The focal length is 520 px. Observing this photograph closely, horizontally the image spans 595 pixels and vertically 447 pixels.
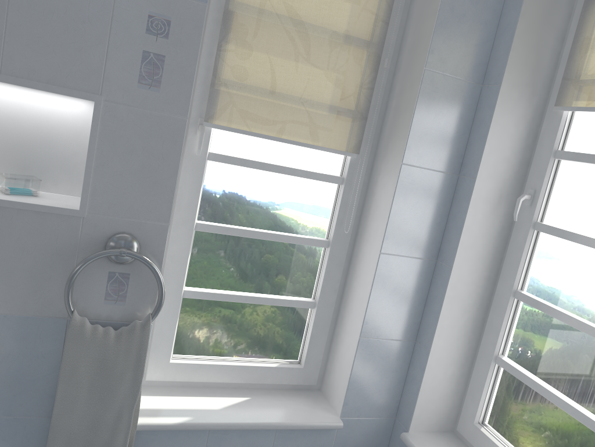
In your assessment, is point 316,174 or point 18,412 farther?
point 316,174

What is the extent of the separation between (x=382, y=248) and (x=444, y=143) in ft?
1.45

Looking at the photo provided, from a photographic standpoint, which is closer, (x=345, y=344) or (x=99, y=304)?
(x=99, y=304)

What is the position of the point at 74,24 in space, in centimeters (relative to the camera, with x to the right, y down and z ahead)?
(-61, -54, 141)

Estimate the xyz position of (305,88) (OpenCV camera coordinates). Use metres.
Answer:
(0.03, -0.48, 1.83)

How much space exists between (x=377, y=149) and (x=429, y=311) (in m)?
0.65

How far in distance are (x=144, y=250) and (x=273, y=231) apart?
52cm

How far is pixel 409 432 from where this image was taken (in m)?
1.99

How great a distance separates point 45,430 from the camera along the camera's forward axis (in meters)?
1.63

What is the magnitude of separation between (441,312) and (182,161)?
109 cm

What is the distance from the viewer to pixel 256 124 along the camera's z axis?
1805 mm

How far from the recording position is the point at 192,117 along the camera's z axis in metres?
1.75

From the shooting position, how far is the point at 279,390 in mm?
2107

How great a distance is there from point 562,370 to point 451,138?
2.81 ft

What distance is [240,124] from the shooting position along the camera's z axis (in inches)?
70.4

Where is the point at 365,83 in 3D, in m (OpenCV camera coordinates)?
(0.25, -0.52, 1.90)

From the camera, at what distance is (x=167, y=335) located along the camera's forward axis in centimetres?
189

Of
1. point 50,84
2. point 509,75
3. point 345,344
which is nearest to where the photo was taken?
point 50,84

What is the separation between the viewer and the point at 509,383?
1.83 m

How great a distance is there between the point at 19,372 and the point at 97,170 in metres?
0.66

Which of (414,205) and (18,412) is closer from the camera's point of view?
(18,412)

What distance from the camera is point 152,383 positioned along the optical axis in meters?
1.93

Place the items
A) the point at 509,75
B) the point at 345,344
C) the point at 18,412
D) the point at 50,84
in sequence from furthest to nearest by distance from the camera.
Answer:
the point at 345,344, the point at 509,75, the point at 18,412, the point at 50,84
